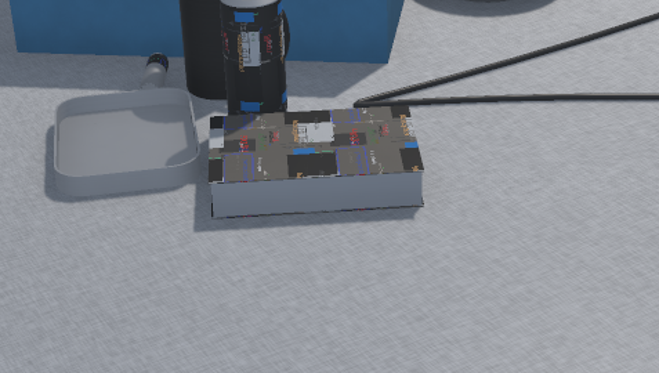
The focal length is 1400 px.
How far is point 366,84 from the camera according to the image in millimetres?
1327

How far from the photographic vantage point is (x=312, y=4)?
134.7cm

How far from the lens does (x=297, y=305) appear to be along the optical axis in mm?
1012

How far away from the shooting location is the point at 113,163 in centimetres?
120.1

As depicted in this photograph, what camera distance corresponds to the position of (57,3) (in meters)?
1.386

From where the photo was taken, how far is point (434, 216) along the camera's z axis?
43.87 inches

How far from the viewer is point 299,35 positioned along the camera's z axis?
136.5 cm

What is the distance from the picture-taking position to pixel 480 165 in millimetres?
1184

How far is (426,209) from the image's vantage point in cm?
112.4

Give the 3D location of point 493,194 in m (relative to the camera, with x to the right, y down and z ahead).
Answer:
(0.134, 0.006, 1.141)
